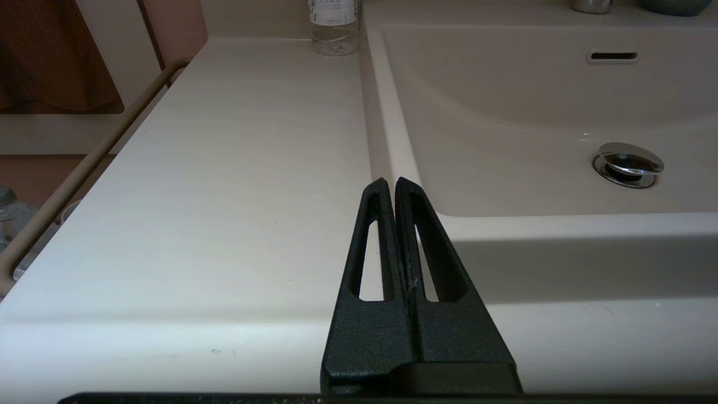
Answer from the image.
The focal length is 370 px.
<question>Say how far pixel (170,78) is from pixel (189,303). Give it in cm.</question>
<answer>45.6 cm</answer>
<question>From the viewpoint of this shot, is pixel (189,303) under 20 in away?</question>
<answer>yes</answer>
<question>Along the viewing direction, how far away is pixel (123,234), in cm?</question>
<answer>24.4 cm</answer>
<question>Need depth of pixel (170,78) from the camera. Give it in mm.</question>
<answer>540 mm</answer>
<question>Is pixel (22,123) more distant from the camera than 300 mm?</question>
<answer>yes</answer>
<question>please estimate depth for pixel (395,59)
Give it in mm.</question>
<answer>433 mm</answer>
